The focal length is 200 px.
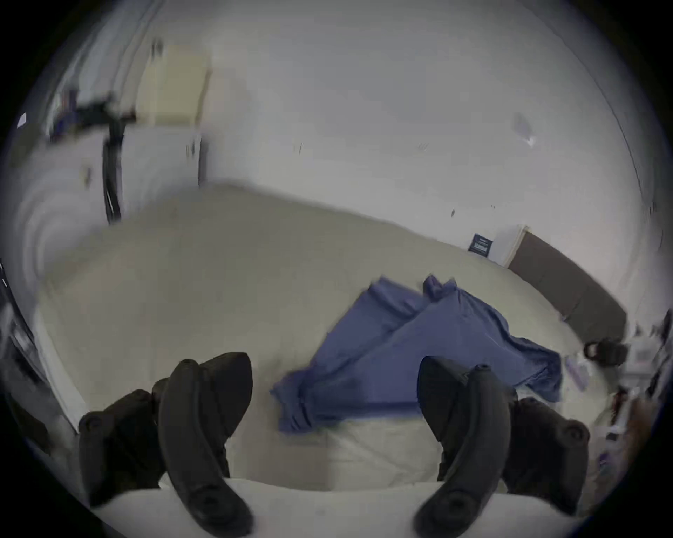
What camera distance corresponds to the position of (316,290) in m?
0.401

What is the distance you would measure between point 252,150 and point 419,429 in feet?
4.461

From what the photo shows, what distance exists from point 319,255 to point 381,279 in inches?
7.05

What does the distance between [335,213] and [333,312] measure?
0.688 metres

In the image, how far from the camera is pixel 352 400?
22.1cm

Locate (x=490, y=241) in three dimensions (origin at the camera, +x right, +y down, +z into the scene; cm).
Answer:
(104.5, -19.4, 108.7)

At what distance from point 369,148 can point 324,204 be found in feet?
1.332

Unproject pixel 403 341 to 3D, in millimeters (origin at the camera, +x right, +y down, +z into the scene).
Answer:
(111, 120, 308)

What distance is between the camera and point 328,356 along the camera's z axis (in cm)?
27.6

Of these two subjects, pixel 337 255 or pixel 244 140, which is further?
pixel 244 140

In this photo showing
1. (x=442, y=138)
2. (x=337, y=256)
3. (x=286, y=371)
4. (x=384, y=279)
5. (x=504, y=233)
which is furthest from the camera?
(x=504, y=233)

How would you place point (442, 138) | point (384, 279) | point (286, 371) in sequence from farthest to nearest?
1. point (442, 138)
2. point (384, 279)
3. point (286, 371)

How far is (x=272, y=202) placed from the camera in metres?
0.857

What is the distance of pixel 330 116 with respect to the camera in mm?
861

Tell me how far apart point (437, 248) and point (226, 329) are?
941 mm

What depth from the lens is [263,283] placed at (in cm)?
37.5

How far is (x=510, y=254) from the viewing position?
1.075m

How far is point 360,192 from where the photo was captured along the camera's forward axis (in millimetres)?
1056

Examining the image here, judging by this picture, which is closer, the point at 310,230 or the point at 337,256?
the point at 337,256

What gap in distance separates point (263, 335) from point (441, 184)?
1.155 m

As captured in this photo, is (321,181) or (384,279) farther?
(321,181)

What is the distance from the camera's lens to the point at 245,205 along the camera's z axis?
29.23 inches

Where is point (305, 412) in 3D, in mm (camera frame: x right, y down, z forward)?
(-38, 171, 199)
